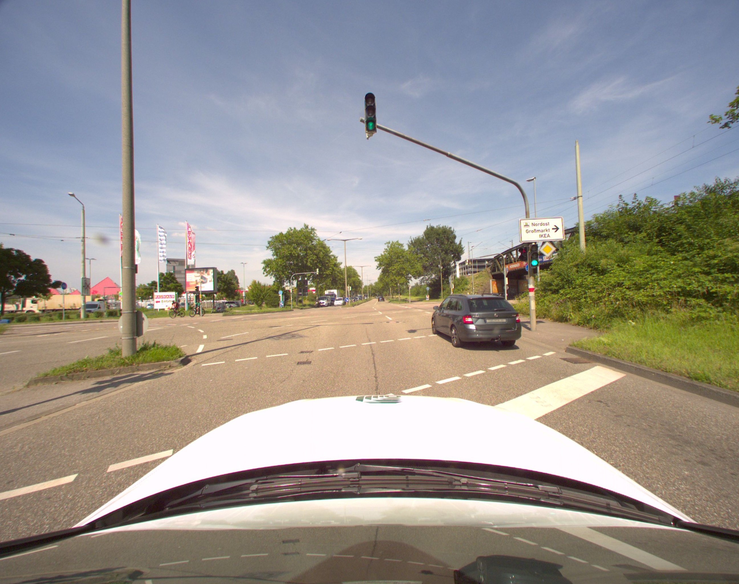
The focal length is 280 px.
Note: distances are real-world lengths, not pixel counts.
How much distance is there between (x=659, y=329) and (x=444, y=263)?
182 ft

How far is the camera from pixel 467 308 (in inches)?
281

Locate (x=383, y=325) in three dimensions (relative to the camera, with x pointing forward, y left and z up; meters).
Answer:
(13.32, -0.42, -1.65)

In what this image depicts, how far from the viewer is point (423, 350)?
23.9ft

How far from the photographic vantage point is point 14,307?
4913 centimetres

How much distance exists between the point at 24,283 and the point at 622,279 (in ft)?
185

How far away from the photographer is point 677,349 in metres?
5.65

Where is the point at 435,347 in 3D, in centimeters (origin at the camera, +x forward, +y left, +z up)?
(764, -168, -155)

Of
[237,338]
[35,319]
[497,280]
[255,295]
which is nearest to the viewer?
[237,338]

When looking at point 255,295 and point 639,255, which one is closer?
point 639,255

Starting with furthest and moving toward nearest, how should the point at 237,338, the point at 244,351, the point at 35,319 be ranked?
the point at 35,319 → the point at 237,338 → the point at 244,351

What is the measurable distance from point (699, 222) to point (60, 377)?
20.5 meters

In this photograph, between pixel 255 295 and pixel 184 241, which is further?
pixel 255 295

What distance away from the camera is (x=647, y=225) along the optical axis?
50.8 ft

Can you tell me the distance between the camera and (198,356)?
23.2ft

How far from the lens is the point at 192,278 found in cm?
3177

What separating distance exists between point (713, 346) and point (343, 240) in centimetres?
3919

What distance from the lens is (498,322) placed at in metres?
6.91

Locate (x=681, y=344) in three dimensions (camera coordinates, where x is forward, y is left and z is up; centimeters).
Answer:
(591, -656, -114)

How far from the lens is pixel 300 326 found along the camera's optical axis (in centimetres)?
1354

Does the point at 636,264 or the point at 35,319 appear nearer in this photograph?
the point at 636,264

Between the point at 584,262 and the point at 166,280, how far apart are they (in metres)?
67.5

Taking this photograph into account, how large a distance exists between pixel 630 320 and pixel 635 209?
502 inches
